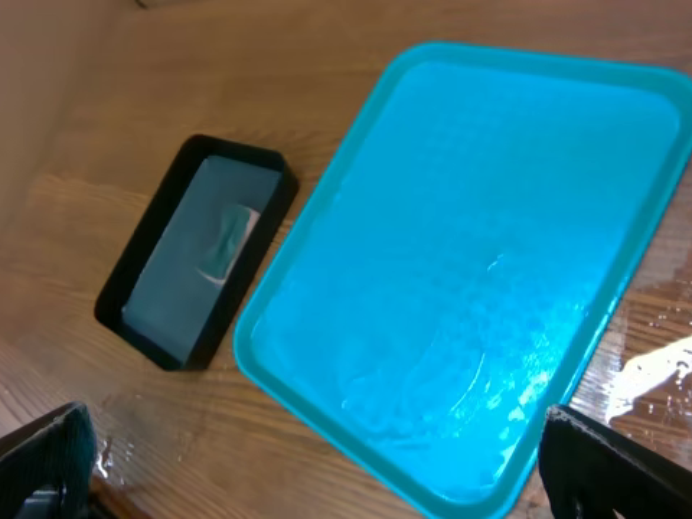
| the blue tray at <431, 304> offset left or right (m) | right 0.103 |
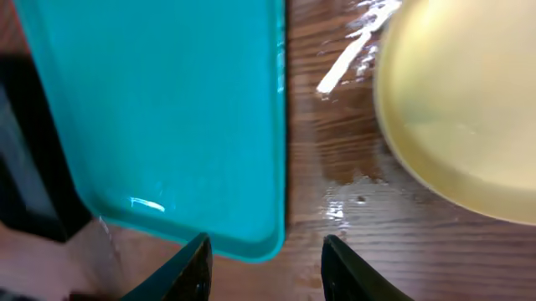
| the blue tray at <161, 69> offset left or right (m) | left 0.101 |
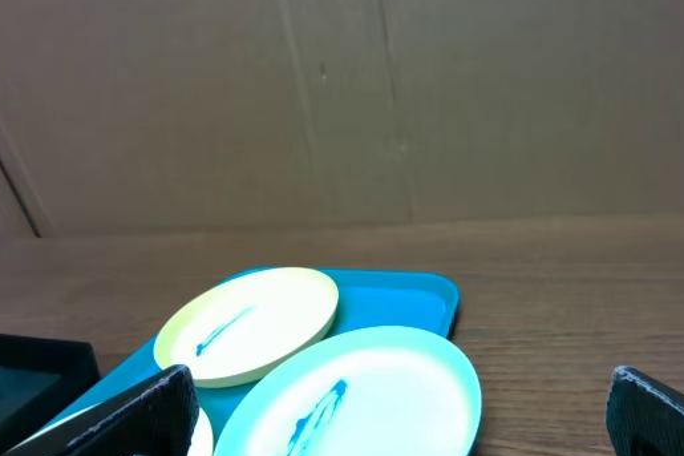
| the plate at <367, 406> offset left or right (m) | left 0.026 |
